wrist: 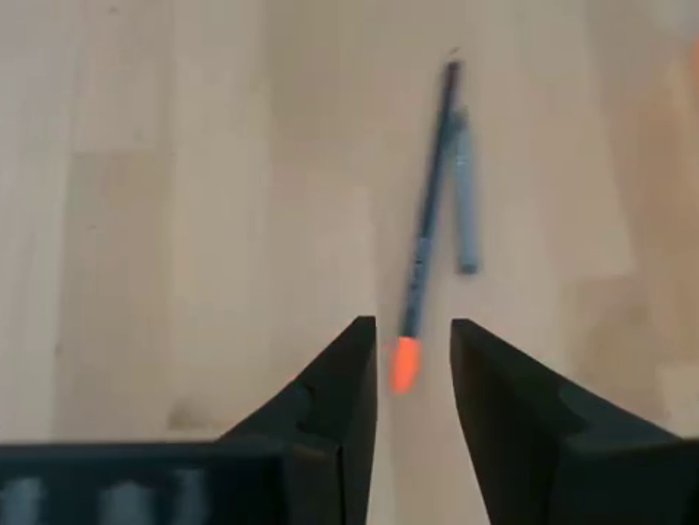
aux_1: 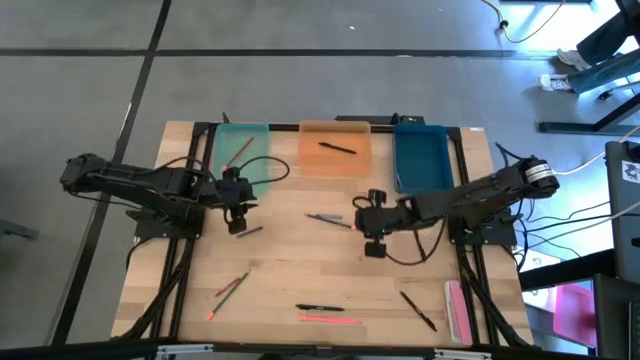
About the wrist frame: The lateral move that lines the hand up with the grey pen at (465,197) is 36 mm right.
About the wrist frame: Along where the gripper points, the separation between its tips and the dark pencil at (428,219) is 132 mm.
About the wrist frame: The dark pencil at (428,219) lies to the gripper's right.
